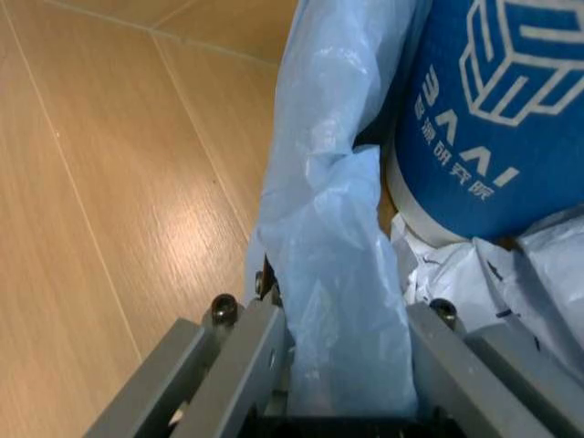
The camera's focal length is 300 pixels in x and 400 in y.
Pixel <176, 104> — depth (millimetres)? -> approx. 353 mm
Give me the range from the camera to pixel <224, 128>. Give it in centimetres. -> approx. 35.1 cm
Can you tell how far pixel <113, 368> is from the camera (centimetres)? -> approx. 30.2 cm
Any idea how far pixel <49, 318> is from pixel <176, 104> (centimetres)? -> approx. 21.9 cm
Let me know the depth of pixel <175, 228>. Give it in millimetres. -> approx. 329 mm
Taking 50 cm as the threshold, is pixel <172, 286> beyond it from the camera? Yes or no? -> no
